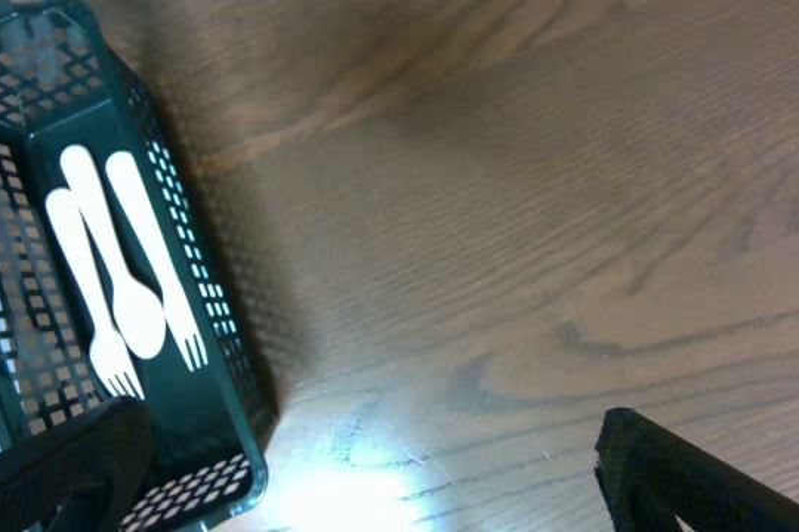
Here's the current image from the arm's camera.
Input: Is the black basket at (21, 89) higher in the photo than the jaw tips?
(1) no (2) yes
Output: 2
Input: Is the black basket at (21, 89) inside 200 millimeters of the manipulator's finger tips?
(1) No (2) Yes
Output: 1
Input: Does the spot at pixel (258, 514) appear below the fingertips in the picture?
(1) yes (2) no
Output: 1
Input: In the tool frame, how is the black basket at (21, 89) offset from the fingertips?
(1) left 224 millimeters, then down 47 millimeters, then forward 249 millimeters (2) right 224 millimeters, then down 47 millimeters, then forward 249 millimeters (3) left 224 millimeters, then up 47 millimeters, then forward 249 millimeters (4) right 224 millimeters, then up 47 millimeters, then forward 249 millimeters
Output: 3
